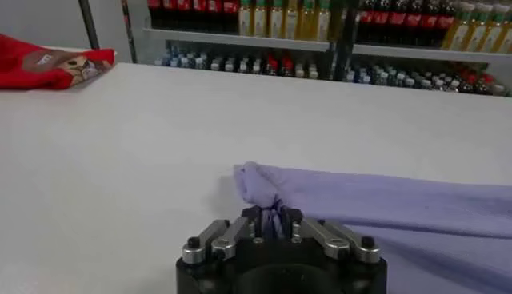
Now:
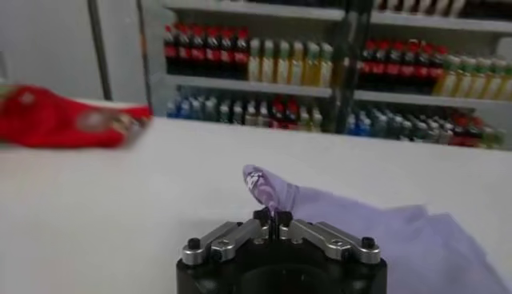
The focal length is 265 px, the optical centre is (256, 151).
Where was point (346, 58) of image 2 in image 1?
[345, 8]
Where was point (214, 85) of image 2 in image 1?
[203, 39]
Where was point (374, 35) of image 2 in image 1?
out of view
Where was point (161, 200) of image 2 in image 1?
[100, 142]
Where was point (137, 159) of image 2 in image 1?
[86, 102]
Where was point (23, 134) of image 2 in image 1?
out of view
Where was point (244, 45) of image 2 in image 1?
out of view
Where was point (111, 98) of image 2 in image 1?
hidden
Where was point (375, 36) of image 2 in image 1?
out of view
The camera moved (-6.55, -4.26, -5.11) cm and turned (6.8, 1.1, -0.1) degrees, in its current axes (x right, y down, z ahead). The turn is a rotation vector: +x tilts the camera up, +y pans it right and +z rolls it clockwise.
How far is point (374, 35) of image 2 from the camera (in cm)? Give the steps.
Match in image 1: out of view, so can't triangulate
Estimated depth: about 149.3 cm
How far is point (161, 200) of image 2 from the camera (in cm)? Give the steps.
Match in image 1: (100, 142)
Lens distortion: small
Corrected for the turn = (100, 142) rotated by (-6.8, -1.1, 0.1) degrees = (93, 173)
Disparity in x = 93 - 161 = -68 px
Pixels from centre = 93 - 256 = -163 px
Depth = (focal length * move right - pixels from centre * move ahead) / disparity = (265 * (-6.55) - (-163) * (-5.11)) / (-68) = (-1735.75 - 832.93) / (-68) = -2568.68 / (-68) = 37.8 cm
